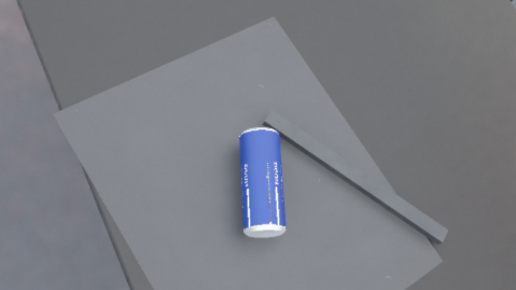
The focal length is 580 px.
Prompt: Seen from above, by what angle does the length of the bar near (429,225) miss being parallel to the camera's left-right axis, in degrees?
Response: 31 deg

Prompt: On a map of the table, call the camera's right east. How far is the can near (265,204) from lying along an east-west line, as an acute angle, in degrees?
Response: 87 deg

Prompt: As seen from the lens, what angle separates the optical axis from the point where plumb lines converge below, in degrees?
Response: 26 deg

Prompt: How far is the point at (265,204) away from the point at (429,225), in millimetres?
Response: 246 mm

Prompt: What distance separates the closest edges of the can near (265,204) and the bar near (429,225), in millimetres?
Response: 17 mm

